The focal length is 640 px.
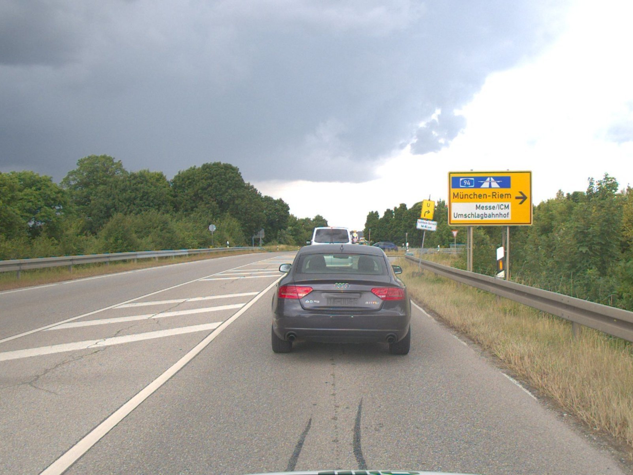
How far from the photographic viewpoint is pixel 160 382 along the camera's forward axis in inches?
266

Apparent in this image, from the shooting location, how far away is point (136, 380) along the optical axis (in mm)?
6877

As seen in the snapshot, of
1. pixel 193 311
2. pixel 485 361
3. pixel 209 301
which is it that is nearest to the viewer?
pixel 485 361

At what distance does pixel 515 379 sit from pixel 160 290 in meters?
12.9

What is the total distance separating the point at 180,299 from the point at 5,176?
65862mm

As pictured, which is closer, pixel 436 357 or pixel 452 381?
pixel 452 381

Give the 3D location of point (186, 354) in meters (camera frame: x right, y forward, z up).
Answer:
(-1.69, 8.39, -1.45)

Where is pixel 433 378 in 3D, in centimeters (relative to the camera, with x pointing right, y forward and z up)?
(128, 698, -147)

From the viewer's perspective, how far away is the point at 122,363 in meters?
7.71

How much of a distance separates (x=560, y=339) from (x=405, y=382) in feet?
8.32

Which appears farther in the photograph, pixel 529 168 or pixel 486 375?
pixel 529 168

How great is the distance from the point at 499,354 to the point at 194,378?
3868 millimetres

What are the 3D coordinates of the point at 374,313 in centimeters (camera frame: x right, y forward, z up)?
(67, 742, -85)

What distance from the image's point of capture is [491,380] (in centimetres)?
697

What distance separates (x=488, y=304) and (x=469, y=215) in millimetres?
6673

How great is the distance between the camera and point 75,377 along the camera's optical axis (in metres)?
6.92

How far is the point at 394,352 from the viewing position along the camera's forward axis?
8346mm

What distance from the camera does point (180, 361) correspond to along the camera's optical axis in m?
7.83

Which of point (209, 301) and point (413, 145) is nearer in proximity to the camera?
point (209, 301)

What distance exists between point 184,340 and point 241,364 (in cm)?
198

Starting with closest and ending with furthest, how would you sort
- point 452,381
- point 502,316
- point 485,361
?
point 452,381 → point 485,361 → point 502,316

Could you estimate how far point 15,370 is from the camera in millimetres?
7330

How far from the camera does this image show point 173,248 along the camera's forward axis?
149ft
